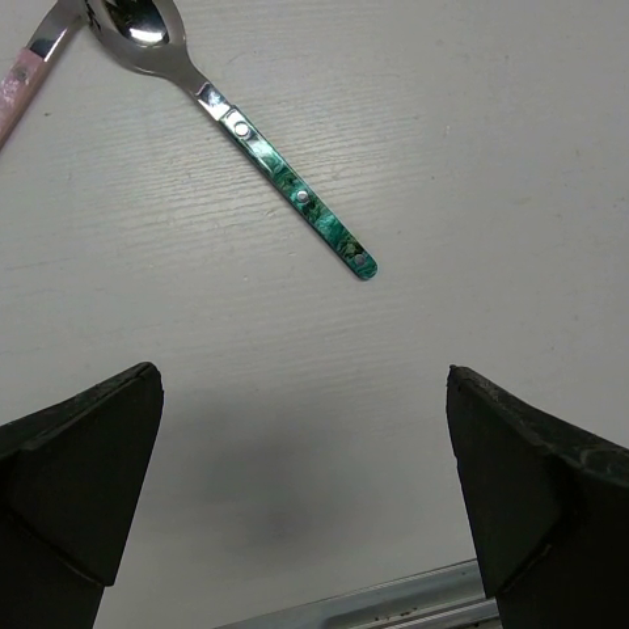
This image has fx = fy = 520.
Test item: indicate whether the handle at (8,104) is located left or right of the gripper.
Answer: left
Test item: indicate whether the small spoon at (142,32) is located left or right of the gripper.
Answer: left
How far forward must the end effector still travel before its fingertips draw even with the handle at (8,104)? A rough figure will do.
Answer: 16 cm
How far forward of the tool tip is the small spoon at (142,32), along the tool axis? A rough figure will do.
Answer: 18 cm
